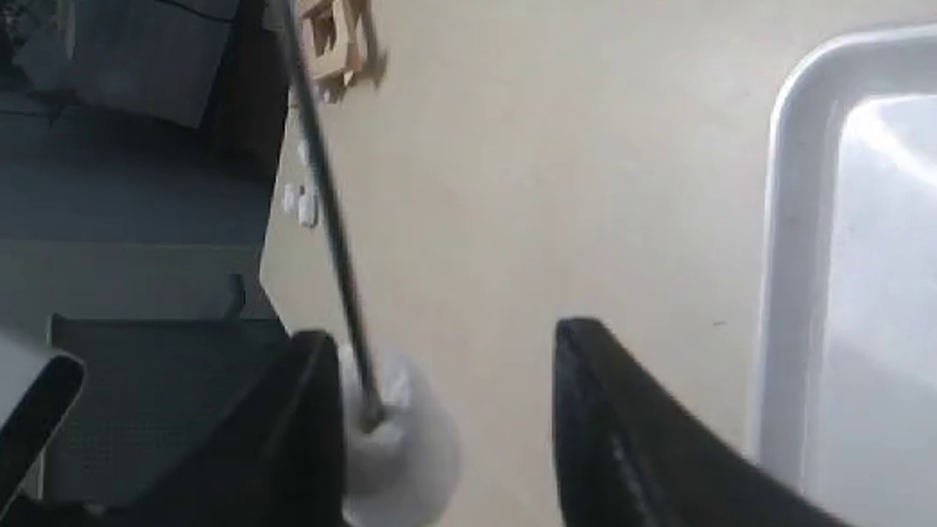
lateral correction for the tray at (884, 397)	Right.
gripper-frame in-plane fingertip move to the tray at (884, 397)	0.124 metres to the right; 0.077 metres down.
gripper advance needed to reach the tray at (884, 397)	0.106 metres.
